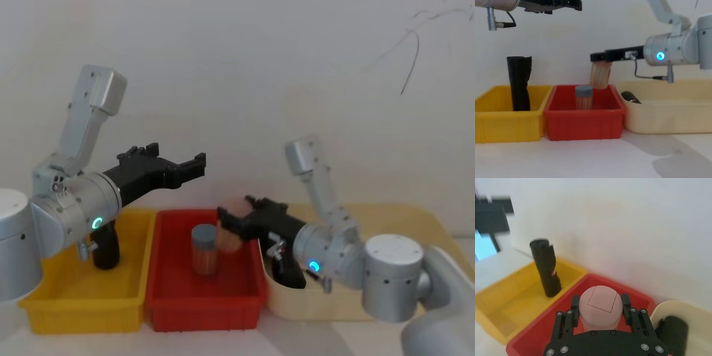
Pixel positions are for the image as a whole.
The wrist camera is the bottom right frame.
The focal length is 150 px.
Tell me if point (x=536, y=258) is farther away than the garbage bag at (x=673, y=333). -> Yep.
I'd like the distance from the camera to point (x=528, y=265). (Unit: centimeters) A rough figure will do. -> 40 cm.
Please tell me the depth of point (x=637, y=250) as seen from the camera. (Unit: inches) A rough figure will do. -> Close to 13 in.
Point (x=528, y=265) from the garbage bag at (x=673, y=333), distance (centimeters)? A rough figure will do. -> They're about 38 cm apart.
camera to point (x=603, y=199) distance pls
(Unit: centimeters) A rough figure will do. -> I'd say 31 cm.
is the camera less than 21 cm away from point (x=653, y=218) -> Nope.
